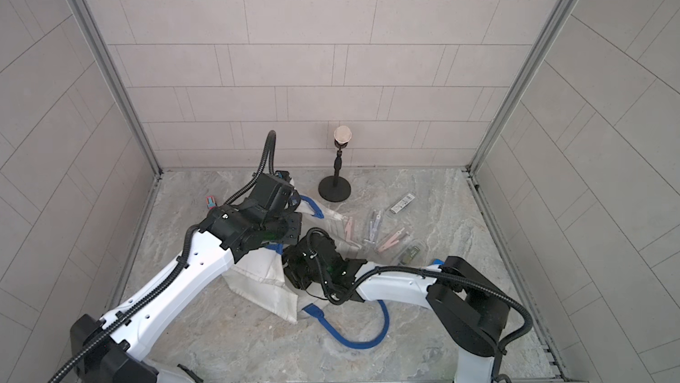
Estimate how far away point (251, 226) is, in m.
0.51
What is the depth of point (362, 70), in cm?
97.5
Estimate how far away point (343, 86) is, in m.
1.01
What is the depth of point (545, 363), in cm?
80.6
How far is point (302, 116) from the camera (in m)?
1.10
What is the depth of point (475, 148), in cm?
119.8
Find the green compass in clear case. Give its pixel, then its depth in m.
(410, 254), 0.981 m
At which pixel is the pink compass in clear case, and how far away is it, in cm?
(390, 242), 101.6 cm
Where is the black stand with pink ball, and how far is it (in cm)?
(336, 187), 115.2 cm
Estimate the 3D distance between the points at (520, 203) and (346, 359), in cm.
69.7
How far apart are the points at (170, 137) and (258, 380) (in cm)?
81.5
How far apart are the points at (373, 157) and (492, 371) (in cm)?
79.2
